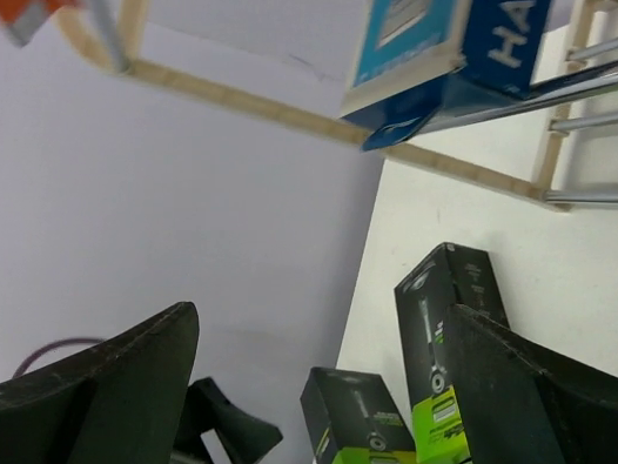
Of the two, the spot at <398, 260> and the spot at <461, 357>, the farther is the spot at <398, 260>.
Checking the spot at <397, 432> against the spot at <397, 75>, the farther from the camera turns out to be the spot at <397, 432>.
The 3D distance between the spot at <461, 357> and the spot at <397, 75> comes to 13 cm.
A string stretched from the spot at <176, 240> to the spot at <397, 432> would measure 42 cm.
The camera's distance to the spot at <344, 396> is greater than its distance to the spot at <483, 392> by 43 cm.
The picture puts the spot at <176, 240> at a depth of 71 cm.
